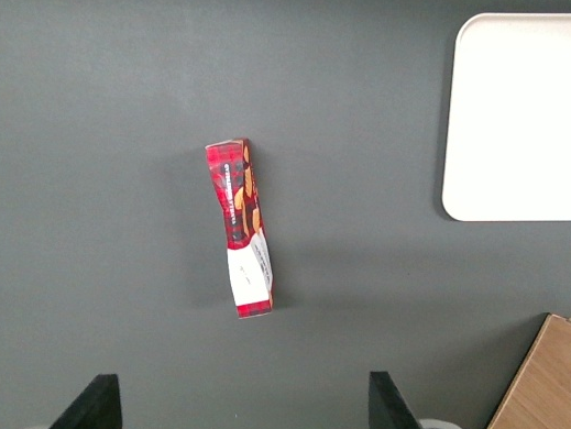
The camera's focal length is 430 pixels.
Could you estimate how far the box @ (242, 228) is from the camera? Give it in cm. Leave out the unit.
48.9
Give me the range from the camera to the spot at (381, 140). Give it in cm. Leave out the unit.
57.2
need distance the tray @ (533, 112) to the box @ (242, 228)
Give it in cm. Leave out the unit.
41.3
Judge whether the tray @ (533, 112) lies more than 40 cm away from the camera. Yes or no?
Yes.
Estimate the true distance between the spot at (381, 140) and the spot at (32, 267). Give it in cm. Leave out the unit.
50.9
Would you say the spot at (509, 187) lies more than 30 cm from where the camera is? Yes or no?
Yes.
